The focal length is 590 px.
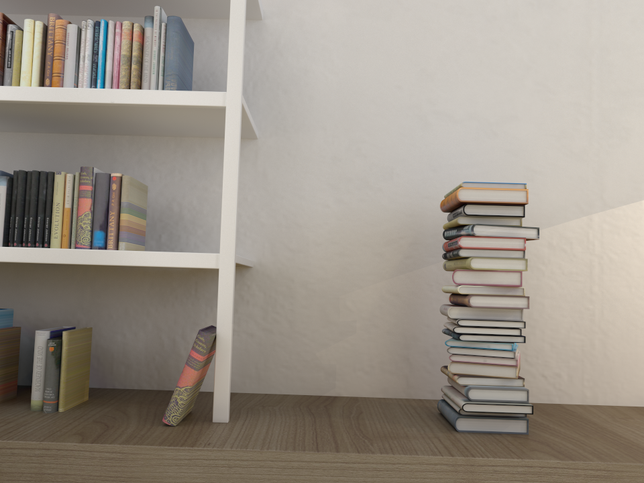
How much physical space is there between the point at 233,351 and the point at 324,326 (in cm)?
33

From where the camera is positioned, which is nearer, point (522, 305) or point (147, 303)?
point (522, 305)

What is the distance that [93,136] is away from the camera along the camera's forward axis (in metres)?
2.16

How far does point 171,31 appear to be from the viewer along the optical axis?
1.77 m

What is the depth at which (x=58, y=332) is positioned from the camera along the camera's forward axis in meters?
1.77

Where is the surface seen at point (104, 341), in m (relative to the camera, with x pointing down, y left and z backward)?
(0.36, 0.77, -2.10)

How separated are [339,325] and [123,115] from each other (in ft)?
3.31

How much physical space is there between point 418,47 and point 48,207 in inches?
54.4

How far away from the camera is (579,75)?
2.17 metres

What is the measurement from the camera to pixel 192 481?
1376 millimetres

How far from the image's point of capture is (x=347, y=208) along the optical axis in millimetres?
2138

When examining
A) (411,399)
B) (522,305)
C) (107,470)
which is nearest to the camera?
(107,470)

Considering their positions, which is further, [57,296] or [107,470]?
[57,296]

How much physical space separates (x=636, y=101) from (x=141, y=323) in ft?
6.40

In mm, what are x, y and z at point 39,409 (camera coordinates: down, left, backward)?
(483, 811, -1698)

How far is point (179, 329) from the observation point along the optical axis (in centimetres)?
211

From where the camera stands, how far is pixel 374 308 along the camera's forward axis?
6.93 ft

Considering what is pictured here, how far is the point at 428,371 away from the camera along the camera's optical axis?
2095mm

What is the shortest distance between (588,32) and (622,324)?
1060 millimetres

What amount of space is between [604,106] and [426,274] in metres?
0.89

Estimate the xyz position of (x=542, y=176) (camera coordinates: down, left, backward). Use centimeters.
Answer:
(-23, -79, -215)

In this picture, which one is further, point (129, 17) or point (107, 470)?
point (129, 17)

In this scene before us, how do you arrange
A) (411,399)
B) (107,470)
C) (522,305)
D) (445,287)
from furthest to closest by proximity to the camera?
(411,399), (445,287), (522,305), (107,470)
